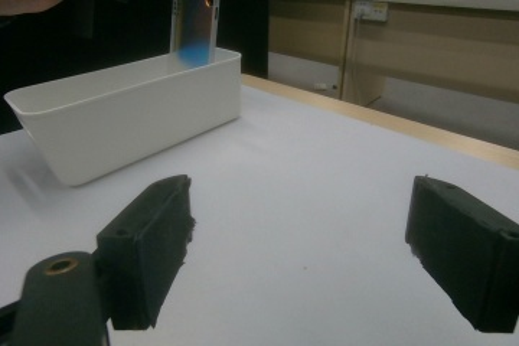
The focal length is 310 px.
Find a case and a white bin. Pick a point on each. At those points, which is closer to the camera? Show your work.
Case: at (195, 28), depth ~ 42.8 cm
White bin: at (131, 116), depth ~ 35.7 cm
Comparison: 35.7 < 42.8
Closer to the camera: white bin
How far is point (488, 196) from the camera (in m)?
0.33
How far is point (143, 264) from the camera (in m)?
0.07
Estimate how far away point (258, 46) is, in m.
1.44
